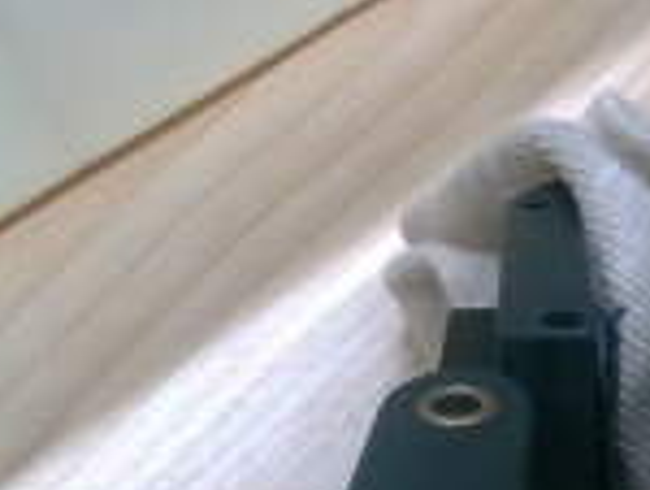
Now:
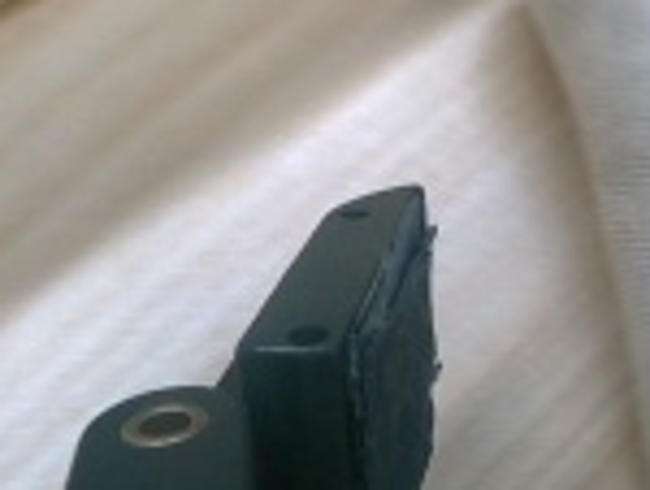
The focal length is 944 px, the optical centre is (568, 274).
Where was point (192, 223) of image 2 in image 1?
[288, 315]
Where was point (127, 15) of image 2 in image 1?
[233, 144]
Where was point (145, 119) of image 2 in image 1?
[249, 230]
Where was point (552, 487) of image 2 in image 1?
out of view
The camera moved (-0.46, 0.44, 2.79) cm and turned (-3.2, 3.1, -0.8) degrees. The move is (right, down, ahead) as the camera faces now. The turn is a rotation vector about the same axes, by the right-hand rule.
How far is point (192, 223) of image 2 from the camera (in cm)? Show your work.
In image 1: (288, 315)
Lens distortion: small
Without the rotation = (288, 315) rotated by (3.2, -3.1, 0.8) degrees = (232, 258)
Parallax in x = 232 - 192 = 40 px
Pixels from centre = 232 - 568 = -336 px
Depth = (focal length * move right - pixels from centre * move ahead) / parallax = (944 * (-0.46) - (-336) * 2.79) / 40 = (-434.24 - (-937.44)) / 40 = 503.2 / 40 = 12.6 cm
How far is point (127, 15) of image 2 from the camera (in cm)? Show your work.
In image 1: (233, 144)
Lens distortion: small
Without the rotation = (233, 144) rotated by (3.2, -3.1, 0.8) degrees = (173, 81)
Parallax in y = 81 - 15 = 66 px
Pixels from centre = 81 - 274 = -193 px
Depth = (focal length * move down - pixels from centre * move ahead) / parallax = (944 * 0.44 - (-193) * 2.79) / 66 = (415.36 - (-538.47)) / 66 = 953.83 / 66 = 14.5 cm
